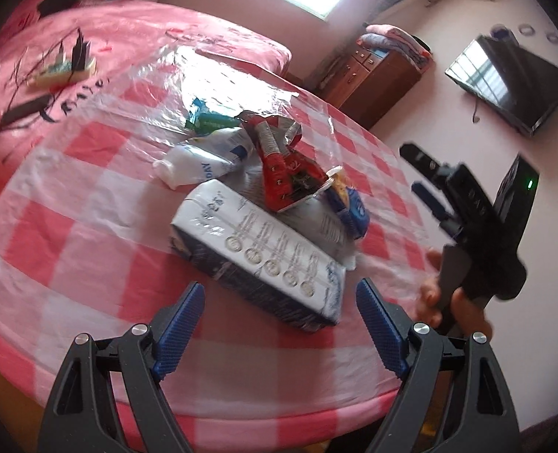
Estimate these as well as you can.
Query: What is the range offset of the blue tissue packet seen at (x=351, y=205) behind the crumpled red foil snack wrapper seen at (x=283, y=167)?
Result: It's 1.8 inches deeper.
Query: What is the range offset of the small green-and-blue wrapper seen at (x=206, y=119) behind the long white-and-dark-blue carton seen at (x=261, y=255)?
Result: It's 2.4 inches deeper.
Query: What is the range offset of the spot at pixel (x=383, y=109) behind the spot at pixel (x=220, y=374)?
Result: It's 50.0 inches deeper.
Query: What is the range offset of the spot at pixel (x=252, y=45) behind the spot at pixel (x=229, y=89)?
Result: It's 21.3 inches deeper.
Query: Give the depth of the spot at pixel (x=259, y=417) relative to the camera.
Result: The depth is 4.5 inches.
